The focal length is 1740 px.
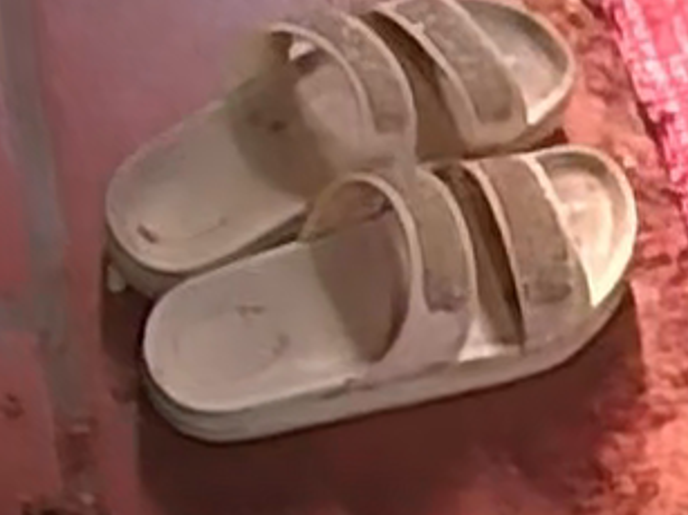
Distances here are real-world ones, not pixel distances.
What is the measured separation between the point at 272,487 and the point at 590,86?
0.254 m

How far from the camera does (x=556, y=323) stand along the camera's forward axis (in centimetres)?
76.6

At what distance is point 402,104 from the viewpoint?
2.489 ft

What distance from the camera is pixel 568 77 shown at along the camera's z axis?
2.689ft

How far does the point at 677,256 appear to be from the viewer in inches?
31.91

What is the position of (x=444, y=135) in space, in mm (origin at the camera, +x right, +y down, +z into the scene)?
(46, -56, 795)

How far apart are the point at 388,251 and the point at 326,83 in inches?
3.27

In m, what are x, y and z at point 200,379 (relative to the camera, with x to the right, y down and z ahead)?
(-0.061, 0.052, 0.735)

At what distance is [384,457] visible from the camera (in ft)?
2.495

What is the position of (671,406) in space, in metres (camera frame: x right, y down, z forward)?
(0.143, 0.065, 0.777)

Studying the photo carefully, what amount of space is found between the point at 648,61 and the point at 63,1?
289 mm

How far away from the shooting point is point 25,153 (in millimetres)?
812

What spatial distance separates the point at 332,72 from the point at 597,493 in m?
0.218

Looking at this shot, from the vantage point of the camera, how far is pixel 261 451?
75.5 centimetres

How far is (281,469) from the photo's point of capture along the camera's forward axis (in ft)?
2.480

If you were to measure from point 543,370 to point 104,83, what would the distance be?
243 millimetres

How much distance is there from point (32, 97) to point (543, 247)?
252 millimetres

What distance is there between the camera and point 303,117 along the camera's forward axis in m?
0.790
